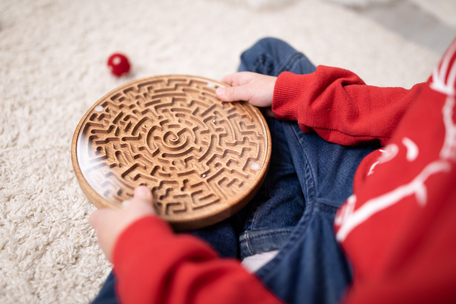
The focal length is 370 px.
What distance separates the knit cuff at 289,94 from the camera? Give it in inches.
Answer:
16.6
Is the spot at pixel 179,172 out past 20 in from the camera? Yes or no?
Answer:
No.
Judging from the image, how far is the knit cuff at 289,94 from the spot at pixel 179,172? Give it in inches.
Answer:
6.2
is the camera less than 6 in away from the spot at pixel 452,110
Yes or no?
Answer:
No.
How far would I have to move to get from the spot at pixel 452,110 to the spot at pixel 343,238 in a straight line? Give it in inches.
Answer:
5.3
